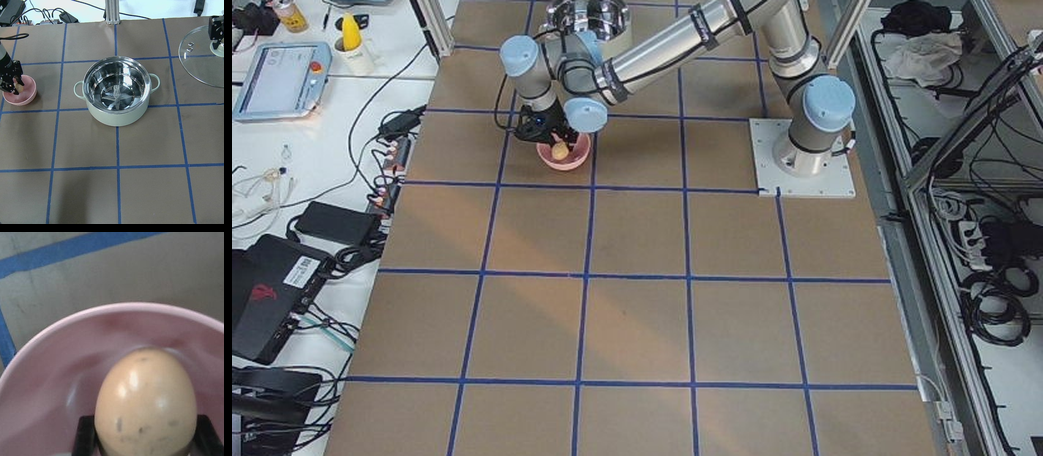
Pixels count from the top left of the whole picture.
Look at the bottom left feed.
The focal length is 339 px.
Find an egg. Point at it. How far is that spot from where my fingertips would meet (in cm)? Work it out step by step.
Where the fingertips would meet: pixel (142, 435), depth ≈ 16.0 cm
Egg: pixel (145, 412), depth ≈ 12.9 cm
Forward = object depth - fingertip depth = 12.9 - 16.0 = -3.1 cm
Right of the fingertips ≈ -0.1 cm
Down from the fingertips ≈ -2.1 cm
Distance = sqrt(forward^2 + right^2 + down^2) = sqrt((-3.1)^2 + (-0.1)^2 + (-2.1)^2) = 3.7 cm
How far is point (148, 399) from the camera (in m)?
0.130
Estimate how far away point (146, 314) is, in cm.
15.1
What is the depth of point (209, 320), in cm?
12.3
